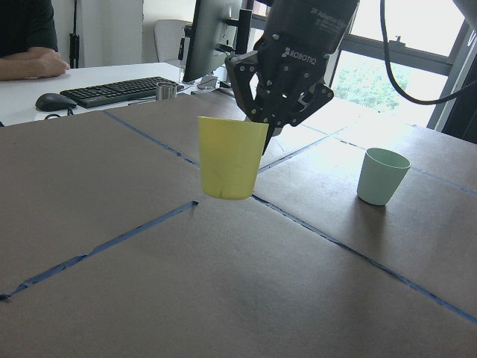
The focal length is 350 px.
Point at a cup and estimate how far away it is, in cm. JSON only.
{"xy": [384, 168], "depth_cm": 56.1}
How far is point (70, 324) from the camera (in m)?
0.322
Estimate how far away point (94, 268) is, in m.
0.386
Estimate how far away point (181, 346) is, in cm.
32.0
